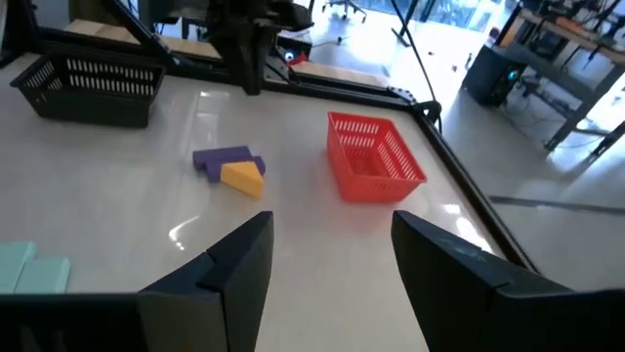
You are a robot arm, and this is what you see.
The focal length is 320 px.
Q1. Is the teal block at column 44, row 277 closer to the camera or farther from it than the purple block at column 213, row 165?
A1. closer

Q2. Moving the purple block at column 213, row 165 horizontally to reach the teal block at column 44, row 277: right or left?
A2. left

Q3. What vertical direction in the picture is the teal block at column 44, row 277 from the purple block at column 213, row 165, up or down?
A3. down

